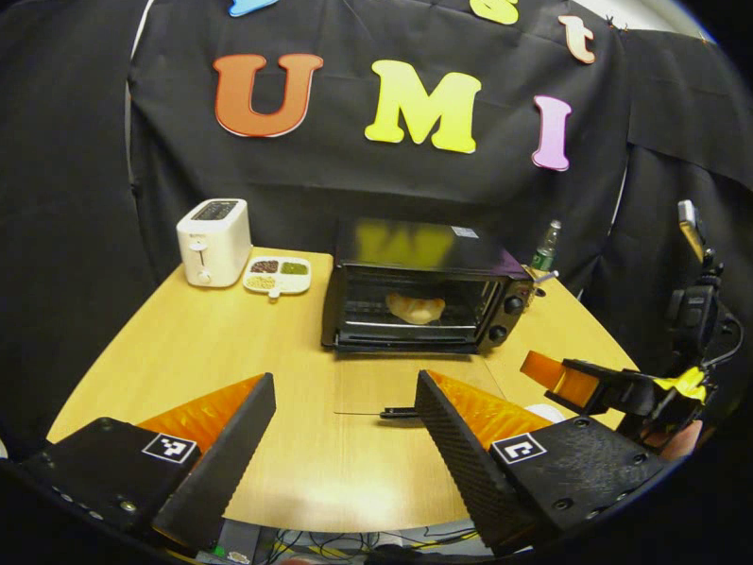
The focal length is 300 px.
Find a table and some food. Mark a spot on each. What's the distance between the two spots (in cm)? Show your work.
Table: pixel (194, 348), depth ≈ 43.9 cm
Food: pixel (415, 307), depth ≈ 47.4 cm
Offset across the image ≈ 38.1 cm
Depth offset = 47.4 − 43.9 = 3.5 cm
Total distance = √(offset across the image² + depth offset²) = √(38.1² + 3.5²) = 38.3 cm
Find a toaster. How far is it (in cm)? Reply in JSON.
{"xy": [213, 242], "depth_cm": 55.0}
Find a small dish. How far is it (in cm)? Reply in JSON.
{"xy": [277, 275], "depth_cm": 66.1}
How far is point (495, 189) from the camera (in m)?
0.841
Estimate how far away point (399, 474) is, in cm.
27.8
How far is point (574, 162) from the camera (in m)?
0.791
